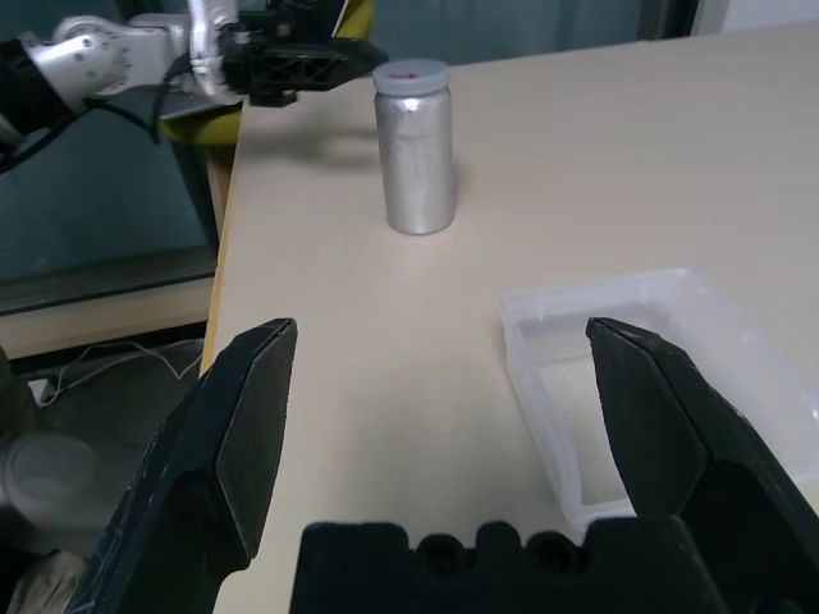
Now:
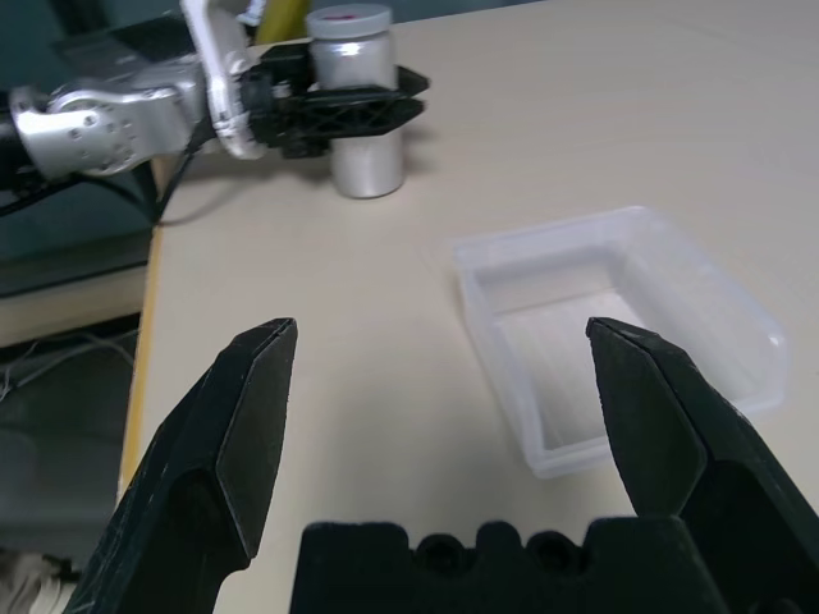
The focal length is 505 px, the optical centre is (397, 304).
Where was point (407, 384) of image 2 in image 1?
[449, 427]
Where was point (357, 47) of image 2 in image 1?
[417, 103]
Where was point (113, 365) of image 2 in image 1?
[156, 375]
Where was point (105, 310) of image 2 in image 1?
[154, 321]
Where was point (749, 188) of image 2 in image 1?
[799, 250]
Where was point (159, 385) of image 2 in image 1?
hidden
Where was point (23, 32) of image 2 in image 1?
hidden
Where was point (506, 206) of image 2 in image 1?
[551, 256]
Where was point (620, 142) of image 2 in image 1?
[667, 196]
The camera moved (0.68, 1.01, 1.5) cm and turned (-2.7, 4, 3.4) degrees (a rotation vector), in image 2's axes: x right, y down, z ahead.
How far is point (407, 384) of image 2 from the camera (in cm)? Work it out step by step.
In image 1: (449, 427)
Lens distortion: small
Without the rotation = (449, 427) rotated by (2.7, -4, -3.4) degrees = (420, 399)
Disparity in y = 399 - 384 = 15 px
Pixels from centre = 399 - 304 = 95 px
Depth = (focal length * move down - pixels from centre * move ahead) / disparity = (505 * 1.01 - 95 * 1.5) / 15 = (510.05 - 142.5) / 15 = 367.55 / 15 = 24.5 cm
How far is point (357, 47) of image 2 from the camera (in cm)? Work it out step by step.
In image 1: (417, 103)
Lens distortion: small
Without the rotation = (417, 103) rotated by (2.7, -4, -3.4) degrees = (369, 75)
Disparity in y = 75 - 47 = 28 px
Pixels from centre = 75 - 304 = -229 px
Depth = (focal length * move down - pixels from centre * move ahead) / disparity = (505 * 1.01 - (-229) * 1.5) / 28 = (510.05 - (-343.5)) / 28 = 853.55 / 28 = 30.5 cm
